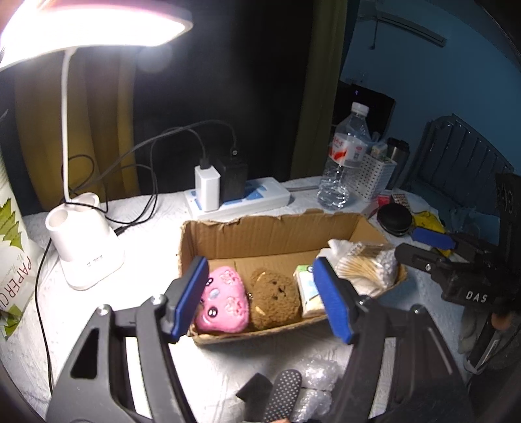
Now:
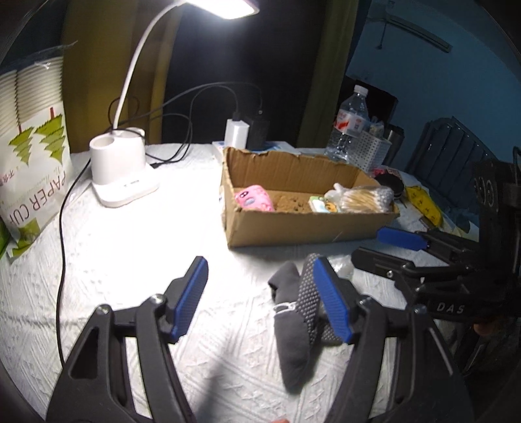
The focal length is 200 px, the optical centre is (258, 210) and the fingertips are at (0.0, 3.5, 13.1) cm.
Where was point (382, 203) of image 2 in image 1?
[386, 276]
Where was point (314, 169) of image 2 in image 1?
[303, 227]
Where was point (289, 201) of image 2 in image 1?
[267, 284]
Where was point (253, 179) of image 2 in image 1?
[226, 249]
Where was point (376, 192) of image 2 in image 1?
[379, 261]
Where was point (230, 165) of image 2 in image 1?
[193, 241]
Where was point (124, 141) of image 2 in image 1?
[78, 214]
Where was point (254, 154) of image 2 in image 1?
[221, 224]
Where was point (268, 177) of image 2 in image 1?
[245, 245]
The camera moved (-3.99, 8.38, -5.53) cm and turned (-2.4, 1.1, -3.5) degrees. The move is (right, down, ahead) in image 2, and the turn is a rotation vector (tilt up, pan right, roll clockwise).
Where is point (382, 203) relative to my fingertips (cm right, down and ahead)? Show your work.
In image 1: (386, 276)
Lens distortion: too large to triangulate
Depth: about 24.3 cm
Right of the camera: about 17.5 cm
Down from the camera: about -0.9 cm
Offset = (right, down, depth) - fingertips = (17.5, -0.9, 24.3) - (0.0, 3.5, 13.1) = (17.5, -4.4, 11.2) cm
Would closing now pinch that exact spot? no
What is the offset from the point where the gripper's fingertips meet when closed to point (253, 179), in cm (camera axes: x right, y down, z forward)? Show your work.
In image 1: (226, 249)
Lens distortion: small
With the camera's turn undone = (226, 249) rotated by (2.4, -1.1, 3.5) degrees = (220, 238)
Disparity in y = 238 - 179 = 59 px
Pixels from centre = 238 - 210 = 28 px
Depth = (focal length * move down - pixels from centre * move ahead) / disparity = (200 * 8.38 - 28 * (-5.53)) / 59 = (1676 - (-154.84)) / 59 = 1830.84 / 59 = 31.0 cm
Right of the camera = (x - centre x) * depth / focal length = (253 - 258) * 31.0 / 200 = -0.8 cm
Down from the camera = (y - centre y) * depth / focal length = (179 - 210) * 31.0 / 200 = -4.8 cm
Offset = (right, down, depth) - fingertips = (-0.8, -4.8, 31.0) - (0.0, 3.5, 13.1) = (-0.8, -8.3, 17.9) cm
Would closing now pinch that exact spot? no
